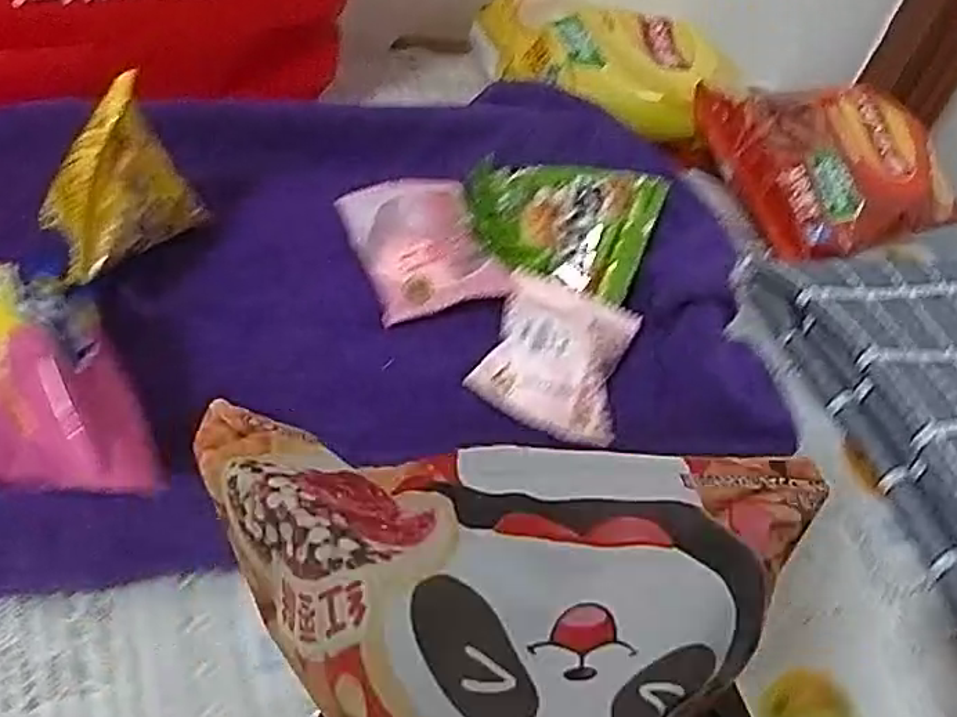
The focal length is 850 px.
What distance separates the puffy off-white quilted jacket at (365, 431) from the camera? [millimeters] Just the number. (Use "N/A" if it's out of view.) N/A
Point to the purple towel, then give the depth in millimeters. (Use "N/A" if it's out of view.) (273, 341), 295 millimetres
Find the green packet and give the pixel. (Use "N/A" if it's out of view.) (570, 224)
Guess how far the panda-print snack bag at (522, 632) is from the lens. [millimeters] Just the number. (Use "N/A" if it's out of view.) 76
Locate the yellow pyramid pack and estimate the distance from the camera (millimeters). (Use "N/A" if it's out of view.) (121, 189), 249 millimetres
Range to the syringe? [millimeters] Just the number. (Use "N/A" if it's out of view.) N/A
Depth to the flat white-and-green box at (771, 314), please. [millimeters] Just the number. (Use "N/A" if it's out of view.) N/A
